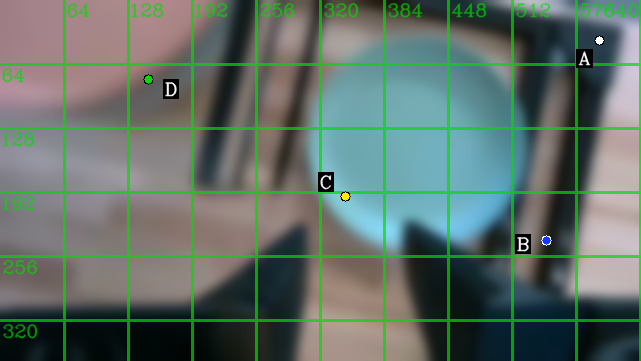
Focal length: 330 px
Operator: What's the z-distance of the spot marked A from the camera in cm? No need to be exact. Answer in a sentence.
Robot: The camera is separated from the spot marked A by 31 centimeters.
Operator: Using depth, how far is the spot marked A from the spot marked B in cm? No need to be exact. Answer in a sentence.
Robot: Measured point to point, the spot marked A and the spot marked B are 20 centimeters apart.
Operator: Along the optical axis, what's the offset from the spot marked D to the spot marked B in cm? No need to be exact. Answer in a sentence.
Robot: The depth offset of the spot marked B relative to the spot marked D is 16 centimeters.
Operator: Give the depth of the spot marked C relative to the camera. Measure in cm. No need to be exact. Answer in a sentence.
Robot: From the viewpoint of this photo, the spot marked C is 31 centimeters away.
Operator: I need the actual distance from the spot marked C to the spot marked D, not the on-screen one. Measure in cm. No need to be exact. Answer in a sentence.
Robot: The estimated distance from the spot marked D to the spot marked C is 20 centimeters.
